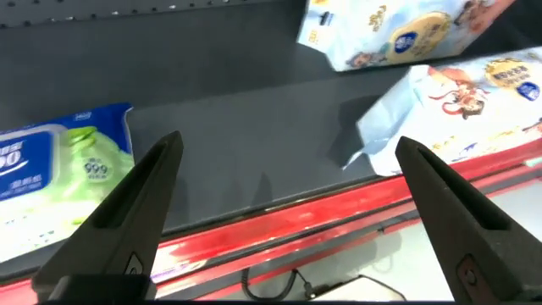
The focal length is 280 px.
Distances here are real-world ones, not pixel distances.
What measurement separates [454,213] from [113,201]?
0.105m

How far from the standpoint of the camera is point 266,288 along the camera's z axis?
3.433ft

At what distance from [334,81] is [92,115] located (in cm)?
26.7

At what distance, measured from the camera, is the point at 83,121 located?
0.245 metres

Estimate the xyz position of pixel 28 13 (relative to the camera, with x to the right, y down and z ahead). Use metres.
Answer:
(-0.277, -0.167, 0.328)

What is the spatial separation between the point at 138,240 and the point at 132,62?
31.4 cm

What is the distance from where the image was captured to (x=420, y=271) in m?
1.140

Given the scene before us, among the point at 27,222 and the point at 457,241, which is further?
the point at 27,222

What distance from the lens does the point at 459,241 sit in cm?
8.6

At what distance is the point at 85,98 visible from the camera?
30.8cm

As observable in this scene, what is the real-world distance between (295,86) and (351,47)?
0.255 ft

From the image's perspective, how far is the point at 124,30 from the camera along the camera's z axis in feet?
1.171

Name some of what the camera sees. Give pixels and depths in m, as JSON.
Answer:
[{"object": "wipes pack", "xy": [58, 169], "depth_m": 0.209}]

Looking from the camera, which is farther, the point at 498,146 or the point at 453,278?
the point at 498,146

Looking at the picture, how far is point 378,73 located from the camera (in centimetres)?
36.8

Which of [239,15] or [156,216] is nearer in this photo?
[156,216]

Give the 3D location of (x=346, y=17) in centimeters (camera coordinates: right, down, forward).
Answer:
(8.6, -15.2, 30.2)

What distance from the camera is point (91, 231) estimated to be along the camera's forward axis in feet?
0.244
